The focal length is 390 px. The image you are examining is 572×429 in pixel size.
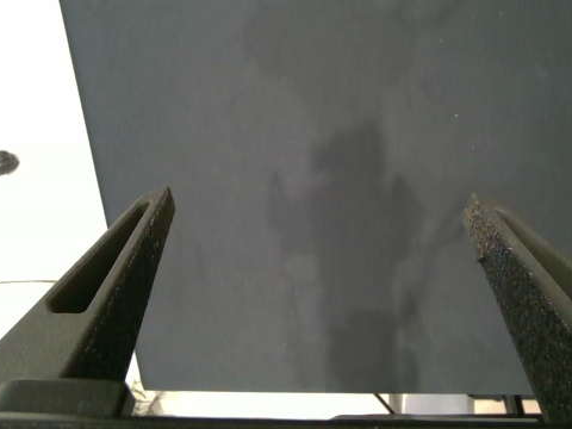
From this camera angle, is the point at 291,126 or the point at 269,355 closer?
the point at 291,126

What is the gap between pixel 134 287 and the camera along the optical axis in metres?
0.09

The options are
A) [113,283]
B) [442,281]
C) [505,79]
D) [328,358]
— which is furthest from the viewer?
[328,358]

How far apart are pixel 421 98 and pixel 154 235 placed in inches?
10.31

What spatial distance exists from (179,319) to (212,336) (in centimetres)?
3.7

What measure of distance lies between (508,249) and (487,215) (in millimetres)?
15

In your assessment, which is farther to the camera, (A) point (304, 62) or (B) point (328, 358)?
(B) point (328, 358)

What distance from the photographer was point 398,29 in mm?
295

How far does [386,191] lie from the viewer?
0.32 m

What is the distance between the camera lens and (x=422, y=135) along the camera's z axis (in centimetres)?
30.9

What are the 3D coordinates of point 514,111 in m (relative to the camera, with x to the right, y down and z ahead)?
(0.176, -0.079, 0.295)

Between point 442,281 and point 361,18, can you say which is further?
point 442,281

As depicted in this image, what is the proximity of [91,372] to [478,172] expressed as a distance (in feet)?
1.02

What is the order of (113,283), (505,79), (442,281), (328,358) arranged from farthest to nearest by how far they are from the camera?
(328,358) → (442,281) → (505,79) → (113,283)

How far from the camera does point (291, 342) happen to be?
0.37 meters

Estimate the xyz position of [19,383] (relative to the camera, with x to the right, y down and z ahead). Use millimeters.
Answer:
(-43, 27, 61)

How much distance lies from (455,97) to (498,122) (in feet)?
0.13

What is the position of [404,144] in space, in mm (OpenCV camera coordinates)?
(96, -57, 313)

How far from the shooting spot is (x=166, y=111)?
336 mm

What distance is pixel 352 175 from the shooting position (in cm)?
32.5

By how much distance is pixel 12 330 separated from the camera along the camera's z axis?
0.07 m

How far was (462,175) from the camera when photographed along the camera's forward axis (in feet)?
1.02

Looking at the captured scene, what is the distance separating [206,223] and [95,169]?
0.12 m
